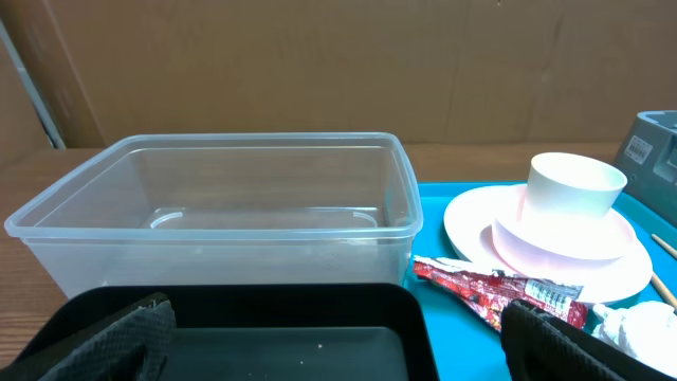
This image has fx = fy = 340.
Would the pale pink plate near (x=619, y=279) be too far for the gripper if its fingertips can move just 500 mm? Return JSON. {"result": false}
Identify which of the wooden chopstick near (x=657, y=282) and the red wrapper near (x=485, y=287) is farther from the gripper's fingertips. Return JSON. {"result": "wooden chopstick"}
